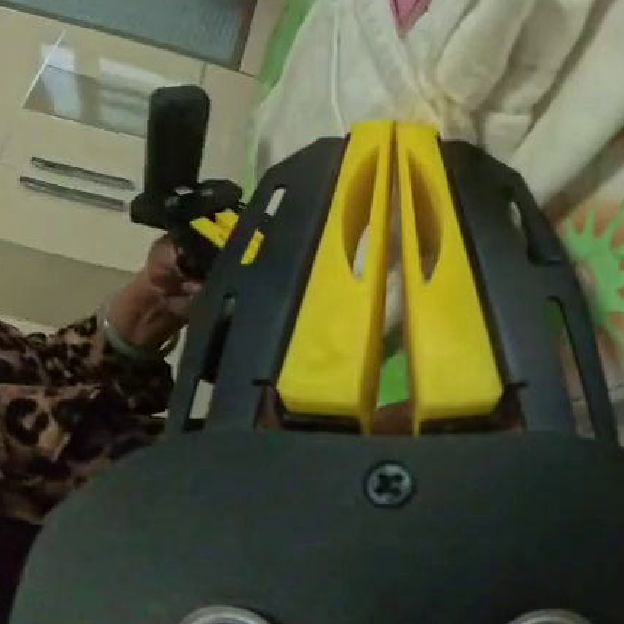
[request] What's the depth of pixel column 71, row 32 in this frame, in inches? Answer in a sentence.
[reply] From where the picture was taken, pixel column 71, row 32 is about 34.8 in away.
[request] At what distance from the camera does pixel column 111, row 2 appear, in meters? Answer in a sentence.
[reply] The distance from the camera to pixel column 111, row 2 is 0.937 m.
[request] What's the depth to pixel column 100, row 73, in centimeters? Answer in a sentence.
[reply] Pixel column 100, row 73 is at a depth of 91.4 cm.
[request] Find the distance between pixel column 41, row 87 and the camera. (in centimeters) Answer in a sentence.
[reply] From the lens, pixel column 41, row 87 is about 84.3 cm away.
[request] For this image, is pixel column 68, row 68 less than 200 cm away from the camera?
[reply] yes
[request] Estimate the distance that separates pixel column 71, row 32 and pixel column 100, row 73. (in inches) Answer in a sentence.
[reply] As the crow flies, pixel column 71, row 32 to pixel column 100, row 73 is 7.1 in.
